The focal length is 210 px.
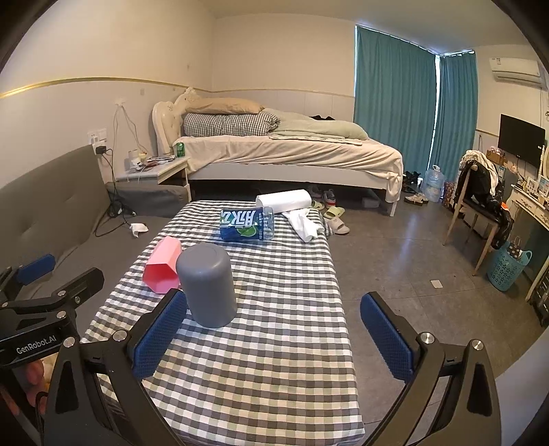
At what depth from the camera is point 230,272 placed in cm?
25.0

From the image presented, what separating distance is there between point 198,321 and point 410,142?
147.65 inches

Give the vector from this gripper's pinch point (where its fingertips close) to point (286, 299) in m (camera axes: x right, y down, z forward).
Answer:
(0.018, 0.069, 0.185)

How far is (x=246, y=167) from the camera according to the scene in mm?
1624

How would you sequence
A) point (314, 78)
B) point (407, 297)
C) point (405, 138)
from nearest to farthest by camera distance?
1. point (407, 297)
2. point (314, 78)
3. point (405, 138)

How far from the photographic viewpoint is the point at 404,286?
1.002 meters

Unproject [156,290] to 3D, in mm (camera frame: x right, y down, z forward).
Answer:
(-197, 99, 304)

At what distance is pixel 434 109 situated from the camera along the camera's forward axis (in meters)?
2.363

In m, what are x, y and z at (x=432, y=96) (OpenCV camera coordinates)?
(2.651, -2.245, 2.254)

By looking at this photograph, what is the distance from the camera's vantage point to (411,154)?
2.825 metres

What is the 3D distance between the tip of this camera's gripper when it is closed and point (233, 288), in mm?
151

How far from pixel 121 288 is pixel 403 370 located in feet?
1.357

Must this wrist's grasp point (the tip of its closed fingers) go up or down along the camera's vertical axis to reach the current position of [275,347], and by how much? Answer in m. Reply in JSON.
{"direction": "down", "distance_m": 0.113}

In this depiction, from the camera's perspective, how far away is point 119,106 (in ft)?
3.261

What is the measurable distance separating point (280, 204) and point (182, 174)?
1.303m

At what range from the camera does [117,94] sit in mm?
925

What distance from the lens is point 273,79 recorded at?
2487 mm

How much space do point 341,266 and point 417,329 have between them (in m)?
0.571

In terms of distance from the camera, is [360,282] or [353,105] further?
[353,105]

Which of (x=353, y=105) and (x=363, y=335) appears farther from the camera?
(x=353, y=105)

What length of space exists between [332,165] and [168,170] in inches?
47.62

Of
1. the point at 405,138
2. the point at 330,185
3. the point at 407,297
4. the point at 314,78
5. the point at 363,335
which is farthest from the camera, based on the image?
the point at 405,138

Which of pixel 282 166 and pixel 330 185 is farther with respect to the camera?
pixel 330 185

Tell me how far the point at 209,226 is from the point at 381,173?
1.549m

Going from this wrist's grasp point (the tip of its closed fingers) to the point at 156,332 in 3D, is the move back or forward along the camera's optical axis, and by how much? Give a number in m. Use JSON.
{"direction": "back", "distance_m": 0.058}

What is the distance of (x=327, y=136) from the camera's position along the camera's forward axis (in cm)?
189.3

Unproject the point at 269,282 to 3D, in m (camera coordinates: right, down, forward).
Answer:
(-0.007, 0.087, 0.350)
